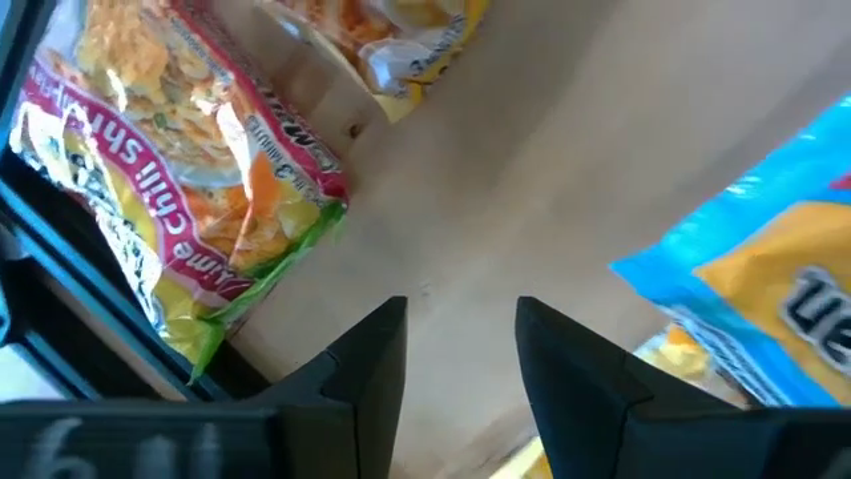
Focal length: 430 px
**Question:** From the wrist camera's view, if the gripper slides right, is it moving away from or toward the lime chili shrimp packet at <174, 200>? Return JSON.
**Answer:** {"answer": "away from"}

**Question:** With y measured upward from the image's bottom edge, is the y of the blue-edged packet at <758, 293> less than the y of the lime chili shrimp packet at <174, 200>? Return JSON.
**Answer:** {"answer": "yes"}

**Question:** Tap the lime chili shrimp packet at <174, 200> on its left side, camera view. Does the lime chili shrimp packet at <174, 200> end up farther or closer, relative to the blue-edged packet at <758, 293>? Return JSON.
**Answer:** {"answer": "closer"}

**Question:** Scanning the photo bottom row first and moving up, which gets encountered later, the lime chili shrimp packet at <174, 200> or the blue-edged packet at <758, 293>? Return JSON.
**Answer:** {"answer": "the lime chili shrimp packet"}

